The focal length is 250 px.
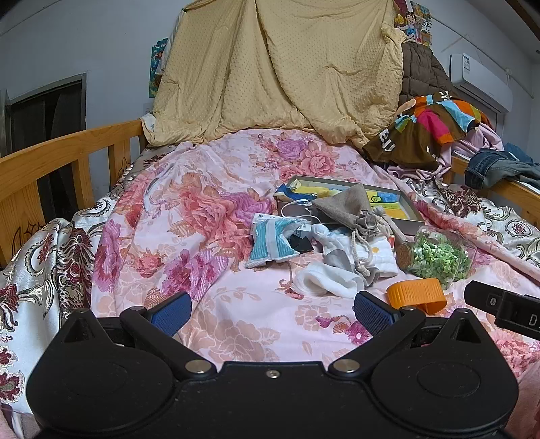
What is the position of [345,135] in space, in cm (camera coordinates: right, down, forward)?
(29.2, -39.8, 94.5)

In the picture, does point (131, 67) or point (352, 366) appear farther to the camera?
point (131, 67)

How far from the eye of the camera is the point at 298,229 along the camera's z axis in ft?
1.508

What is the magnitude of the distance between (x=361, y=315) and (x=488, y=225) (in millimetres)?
631

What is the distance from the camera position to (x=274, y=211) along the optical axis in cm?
55.1

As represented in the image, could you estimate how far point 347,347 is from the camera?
0.243 meters

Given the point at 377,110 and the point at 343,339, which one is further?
the point at 377,110

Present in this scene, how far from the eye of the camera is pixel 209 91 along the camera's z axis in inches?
40.82

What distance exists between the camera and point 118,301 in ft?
0.817

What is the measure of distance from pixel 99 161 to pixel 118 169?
3.194ft

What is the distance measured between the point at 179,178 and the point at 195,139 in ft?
1.621

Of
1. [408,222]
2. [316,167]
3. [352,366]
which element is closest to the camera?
[352,366]

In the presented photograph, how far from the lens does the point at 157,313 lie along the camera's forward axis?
0.101 m

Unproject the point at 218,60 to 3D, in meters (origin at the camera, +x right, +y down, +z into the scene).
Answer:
(-0.279, -0.879, 1.048)

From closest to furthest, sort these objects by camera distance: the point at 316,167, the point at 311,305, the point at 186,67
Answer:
1. the point at 311,305
2. the point at 316,167
3. the point at 186,67

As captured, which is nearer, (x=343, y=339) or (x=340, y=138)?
(x=343, y=339)

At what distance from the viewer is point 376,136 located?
90.7 centimetres

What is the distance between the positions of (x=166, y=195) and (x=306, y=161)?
2.023ft

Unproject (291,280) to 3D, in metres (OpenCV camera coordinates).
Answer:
(0.025, 0.067, 0.352)

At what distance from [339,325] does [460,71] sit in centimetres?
205.9

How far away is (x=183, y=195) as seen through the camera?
16.89 inches

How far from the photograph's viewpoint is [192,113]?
1.010m

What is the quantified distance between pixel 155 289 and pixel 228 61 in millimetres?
1177
